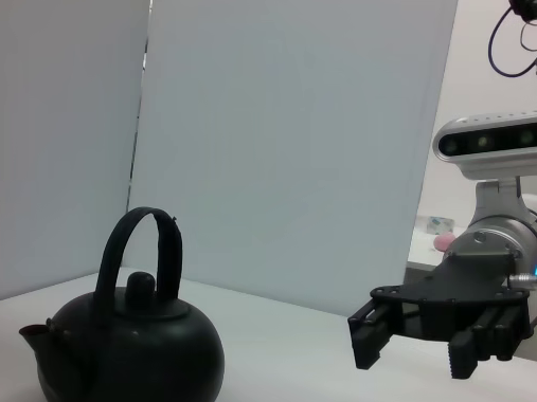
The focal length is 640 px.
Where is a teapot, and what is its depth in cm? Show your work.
Pixel: (130, 372)
Opposite edges: (37, 368), (196, 309)
Size in pixels = sqrt((196 - 37)^2 + (368 - 309)^2) = 170 px
Real size: about 12.0 cm
Distance = focal length * real size / size in pixels = 640 * 12.0 / 170 = 45.2 cm
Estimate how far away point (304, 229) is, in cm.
86.7
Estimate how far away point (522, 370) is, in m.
0.718
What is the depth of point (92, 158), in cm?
84.3
